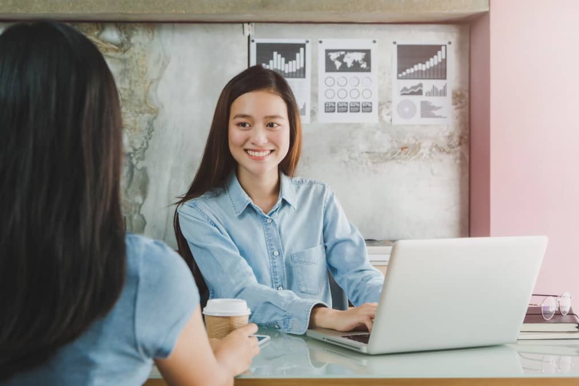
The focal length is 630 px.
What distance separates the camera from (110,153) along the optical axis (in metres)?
0.75

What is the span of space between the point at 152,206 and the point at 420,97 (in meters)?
1.48

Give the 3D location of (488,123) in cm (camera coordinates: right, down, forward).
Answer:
(96, -34, 303)

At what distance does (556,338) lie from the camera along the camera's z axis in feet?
4.32

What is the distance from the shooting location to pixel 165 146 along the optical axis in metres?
3.18

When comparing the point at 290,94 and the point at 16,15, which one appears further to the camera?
the point at 16,15

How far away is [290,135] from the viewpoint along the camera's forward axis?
6.14 ft

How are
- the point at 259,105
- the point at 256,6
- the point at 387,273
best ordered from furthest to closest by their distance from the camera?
the point at 256,6
the point at 259,105
the point at 387,273

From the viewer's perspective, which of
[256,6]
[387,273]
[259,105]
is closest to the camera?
[387,273]

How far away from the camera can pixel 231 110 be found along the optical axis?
178cm

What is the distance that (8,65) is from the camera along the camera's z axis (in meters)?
0.72

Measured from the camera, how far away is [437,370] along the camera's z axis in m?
1.03

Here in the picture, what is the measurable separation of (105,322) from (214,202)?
102 cm

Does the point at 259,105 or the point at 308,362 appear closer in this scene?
the point at 308,362

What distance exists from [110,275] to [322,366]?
472 millimetres

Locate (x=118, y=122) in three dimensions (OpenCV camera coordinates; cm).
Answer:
(-21, -9, 77)

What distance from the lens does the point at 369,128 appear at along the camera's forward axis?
3221mm

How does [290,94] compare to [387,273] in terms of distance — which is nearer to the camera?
[387,273]

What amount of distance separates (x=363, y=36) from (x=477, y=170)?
35.0 inches

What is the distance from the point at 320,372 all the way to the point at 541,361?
1.35ft

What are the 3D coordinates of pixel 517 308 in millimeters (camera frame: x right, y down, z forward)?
(432, 218, 1190)

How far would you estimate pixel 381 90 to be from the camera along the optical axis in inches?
127

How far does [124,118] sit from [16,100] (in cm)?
250
